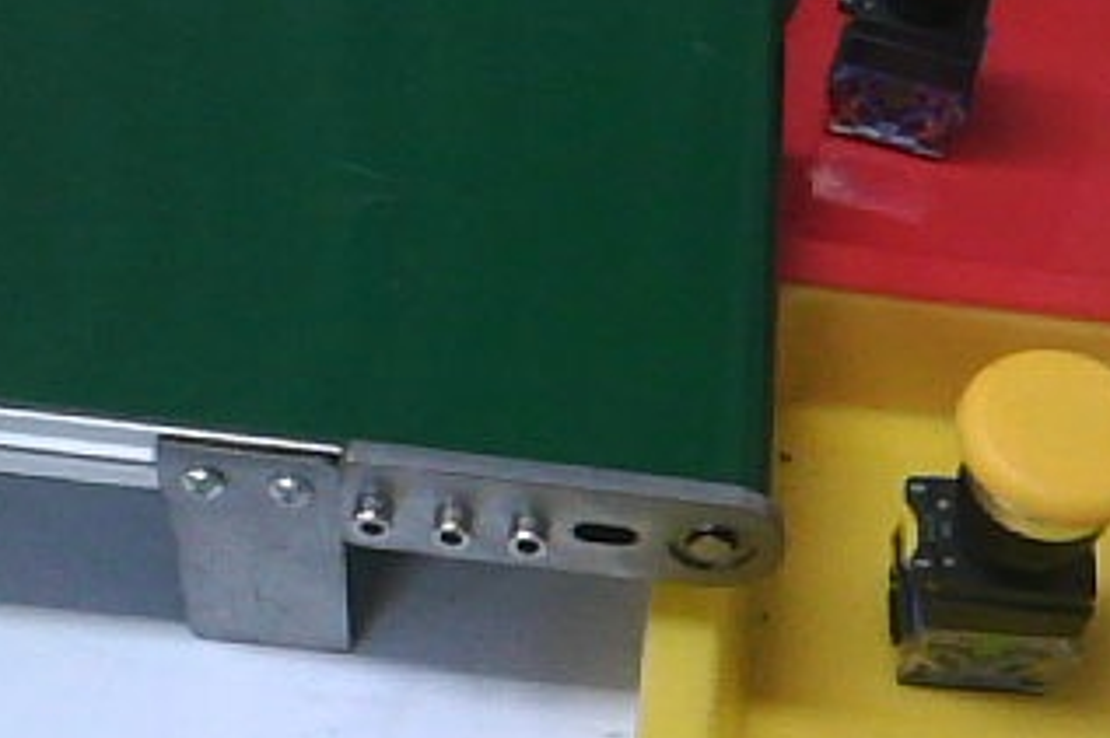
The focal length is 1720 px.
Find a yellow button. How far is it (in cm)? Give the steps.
Pixel: (1066, 452)
Opposite edges: (1019, 354), (1104, 523)
Size in the image = sqrt((1104 - 1019)^2 + (523 - 354)^2) = 189 px
Real size: about 3.6 cm
Depth = focal length * real size / size in the image = 1720 * 3.6 / 189 = 32.8 cm
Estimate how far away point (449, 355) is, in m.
0.321
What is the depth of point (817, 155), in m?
0.455
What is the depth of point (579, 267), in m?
0.336
